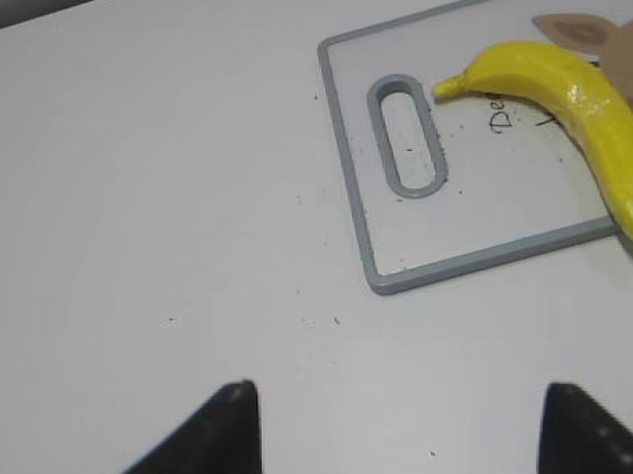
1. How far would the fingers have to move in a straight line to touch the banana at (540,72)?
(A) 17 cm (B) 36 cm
(B)
